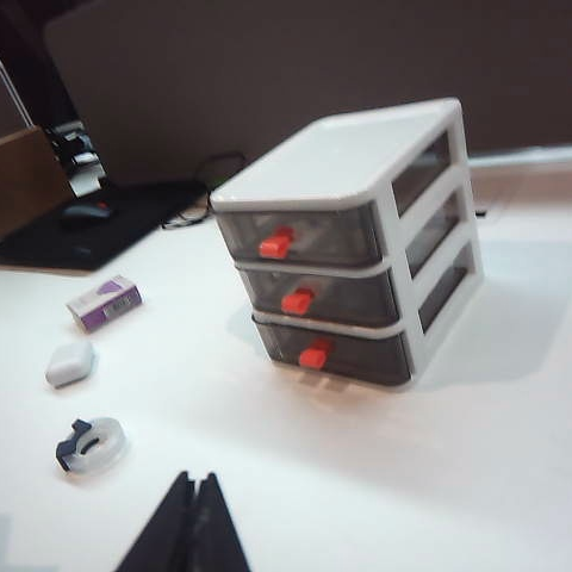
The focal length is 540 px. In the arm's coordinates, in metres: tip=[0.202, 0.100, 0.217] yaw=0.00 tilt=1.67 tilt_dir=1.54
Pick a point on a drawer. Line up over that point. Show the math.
Drawer: at (360, 358)
Going straight down, the gripper lands: below the image
Error right in the image: about 0.040 m
Error up in the image: about 0.261 m
Image right, in the arm's axes = (cos(yaw), sin(yaw)) = (cos(0.00), sin(0.00)) = (1.000, 0.000)
Image up, in the arm's axes = (-sin(yaw), cos(yaw)) = (0.000, 1.000)
Move = error right * image right + error up * image up = 0.040 * (1.000, 0.000) + 0.261 * (0.000, 1.000) = (0.040, 0.261) m
Target = tip + move = (0.202, 0.100) + (0.040, 0.261) = (0.242, 0.361) m
Length of the move = sqrt(0.040^2 + 0.261^2) = 0.264 m
Lined up before the move (within 0.02 m)? 0.264 >= 0.02, so no
